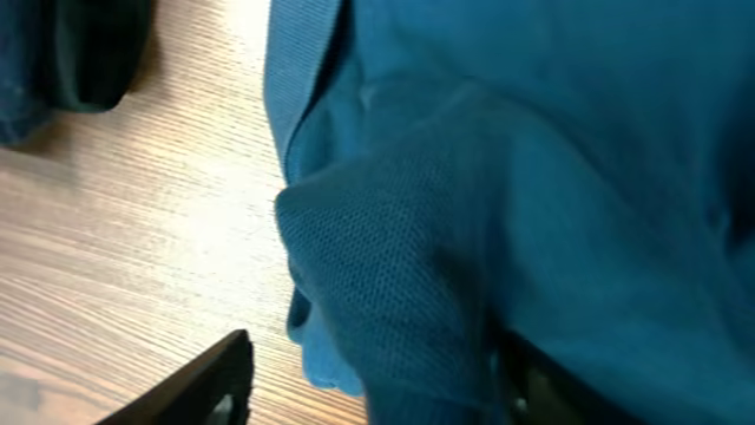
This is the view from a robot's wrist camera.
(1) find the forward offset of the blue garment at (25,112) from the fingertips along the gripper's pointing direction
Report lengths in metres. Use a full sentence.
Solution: Along the tool axis, the blue garment at (25,112) sits beyond the tool tip by 0.093m.
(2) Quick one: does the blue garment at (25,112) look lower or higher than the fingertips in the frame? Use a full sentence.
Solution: In the frame, the blue garment at (25,112) appears higher than the fingertips.
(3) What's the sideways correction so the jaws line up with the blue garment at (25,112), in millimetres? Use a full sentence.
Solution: The lateral move that lines the hand up with the blue garment at (25,112) is 150mm to the left.
